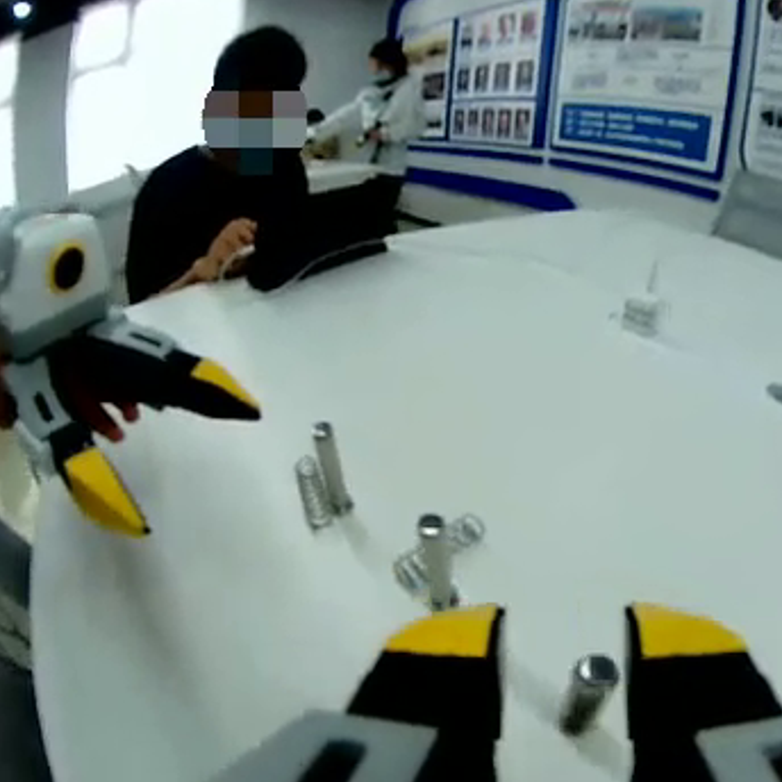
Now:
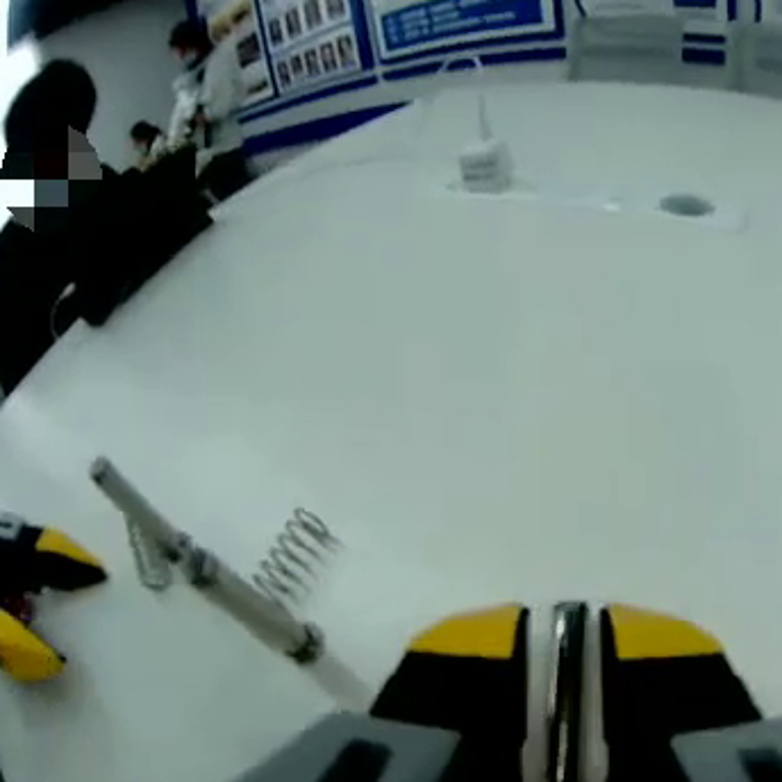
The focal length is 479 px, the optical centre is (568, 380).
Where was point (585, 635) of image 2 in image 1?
hidden
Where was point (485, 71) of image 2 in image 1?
[641, 189]
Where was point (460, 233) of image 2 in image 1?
[615, 362]
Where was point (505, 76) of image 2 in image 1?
[660, 203]
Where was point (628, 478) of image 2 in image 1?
[700, 574]
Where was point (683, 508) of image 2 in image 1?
[728, 601]
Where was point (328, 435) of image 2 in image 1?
[496, 480]
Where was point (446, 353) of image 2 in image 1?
[595, 455]
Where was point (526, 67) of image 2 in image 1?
[679, 197]
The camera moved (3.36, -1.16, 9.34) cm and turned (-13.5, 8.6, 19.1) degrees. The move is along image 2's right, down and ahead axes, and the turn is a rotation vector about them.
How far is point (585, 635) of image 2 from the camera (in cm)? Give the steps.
Same point in image 1: hidden, so can't triangulate
Depth ≈ 12.3 cm
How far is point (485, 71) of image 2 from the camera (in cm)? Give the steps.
Same point in image 1: (641, 189)
Lens distortion: too large to triangulate
Depth ≈ 205.4 cm
